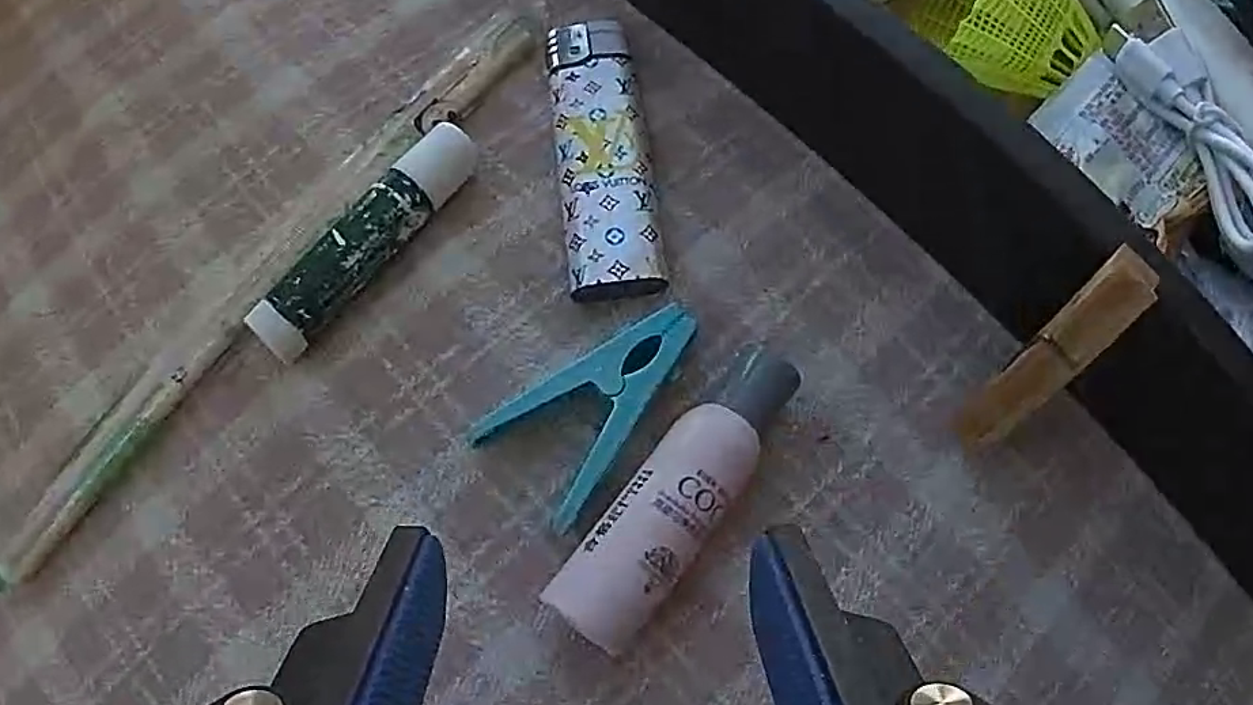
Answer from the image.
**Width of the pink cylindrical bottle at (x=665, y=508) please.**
About 2.0 cm.

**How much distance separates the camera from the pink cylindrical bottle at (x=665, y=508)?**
About 16.1 cm.

